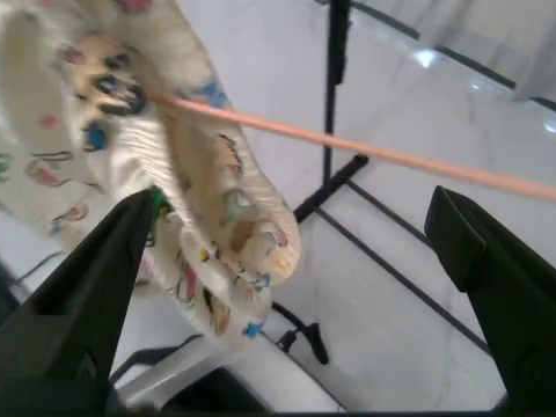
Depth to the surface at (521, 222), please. Around 1.12 m.
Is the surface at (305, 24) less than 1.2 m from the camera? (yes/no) No.
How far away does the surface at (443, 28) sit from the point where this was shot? Around 1.41 m.
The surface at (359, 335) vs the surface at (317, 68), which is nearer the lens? The surface at (359, 335).
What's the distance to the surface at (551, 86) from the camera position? Around 1.27 m.
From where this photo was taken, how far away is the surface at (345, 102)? Around 1.41 m.
